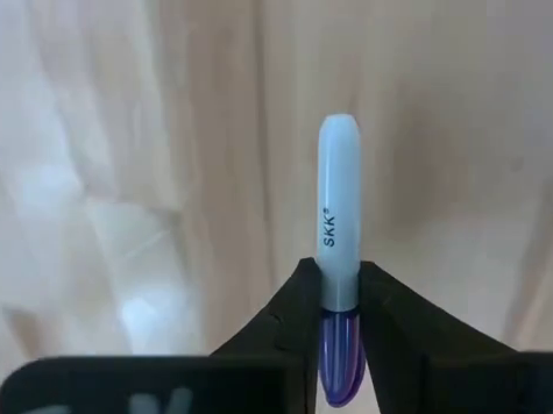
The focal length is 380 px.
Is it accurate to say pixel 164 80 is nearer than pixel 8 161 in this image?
Yes

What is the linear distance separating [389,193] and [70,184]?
122mm

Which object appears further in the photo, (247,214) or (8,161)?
(8,161)

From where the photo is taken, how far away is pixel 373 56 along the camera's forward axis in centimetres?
9.3

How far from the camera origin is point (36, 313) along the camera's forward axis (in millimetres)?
209

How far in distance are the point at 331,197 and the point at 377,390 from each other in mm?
46

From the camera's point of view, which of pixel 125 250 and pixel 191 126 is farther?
pixel 125 250

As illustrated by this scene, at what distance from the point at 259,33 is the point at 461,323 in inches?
3.32

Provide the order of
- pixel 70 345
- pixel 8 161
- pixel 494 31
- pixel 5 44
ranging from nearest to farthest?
pixel 494 31 → pixel 5 44 → pixel 8 161 → pixel 70 345

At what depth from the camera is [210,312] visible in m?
0.159

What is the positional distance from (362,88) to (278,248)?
0.198 feet

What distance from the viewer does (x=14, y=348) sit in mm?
238

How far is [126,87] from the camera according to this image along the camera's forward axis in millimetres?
123

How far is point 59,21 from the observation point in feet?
0.395

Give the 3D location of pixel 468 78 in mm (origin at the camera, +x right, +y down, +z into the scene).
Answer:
(46, -31, 87)

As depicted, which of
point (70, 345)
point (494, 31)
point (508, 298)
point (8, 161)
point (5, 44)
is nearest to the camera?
point (494, 31)

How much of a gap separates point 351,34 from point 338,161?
32mm

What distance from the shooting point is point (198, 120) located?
0.119 meters

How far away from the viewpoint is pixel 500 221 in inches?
3.92

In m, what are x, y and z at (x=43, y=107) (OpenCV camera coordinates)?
(-0.082, -0.035, 0.139)

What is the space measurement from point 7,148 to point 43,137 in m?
0.022

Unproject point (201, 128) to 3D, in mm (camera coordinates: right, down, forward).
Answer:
(-23, -25, 120)

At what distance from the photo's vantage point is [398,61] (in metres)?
0.091
